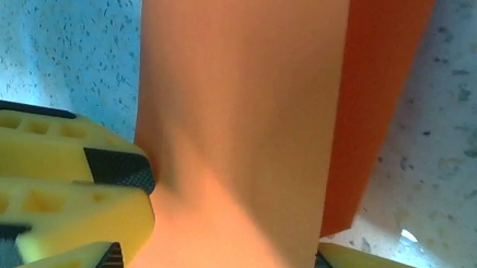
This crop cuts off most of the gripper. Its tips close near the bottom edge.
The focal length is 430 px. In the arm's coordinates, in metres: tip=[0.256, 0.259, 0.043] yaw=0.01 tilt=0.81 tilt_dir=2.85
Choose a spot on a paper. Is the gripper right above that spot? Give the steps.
Paper: at (247, 56)
Going straight down, the gripper lands at: (280, 220)
Gap right in the picture ≈ -0.012 m
Gap up in the picture ≈ 0.041 m
Picture right, in the arm's axes = (cos(yaw), sin(yaw)) = (cos(0.01), sin(0.01)) = (1.000, 0.010)
Picture up, in the arm's axes = (-sin(yaw), cos(yaw)) = (-0.010, 1.000)
Move = gap right × picture right + gap up × picture up = -0.012 × (1.000, 0.010) + 0.041 × (-0.010, 1.000) = (-0.012, 0.041) m
Target = tip + move = (0.256, 0.259) + (-0.012, 0.041) = (0.244, 0.300) m
Length of the move = √((-0.012)² + 0.041²) = 0.043 m
Lined up (within 0.02 m)? 0.043 ≥ 0.02, so no
